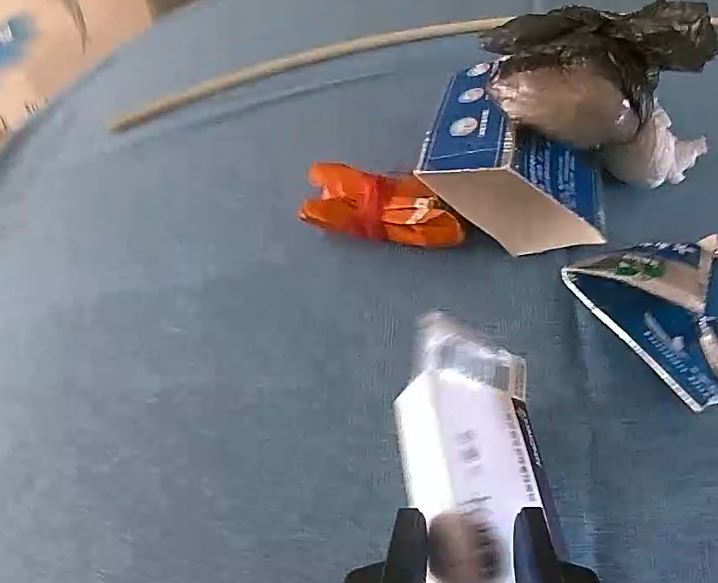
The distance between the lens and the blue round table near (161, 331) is 0.214 m.
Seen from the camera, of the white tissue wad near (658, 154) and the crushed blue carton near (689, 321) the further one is the white tissue wad.
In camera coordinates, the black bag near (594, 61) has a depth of 0.178 m.
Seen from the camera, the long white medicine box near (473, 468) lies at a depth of 0.125 m.
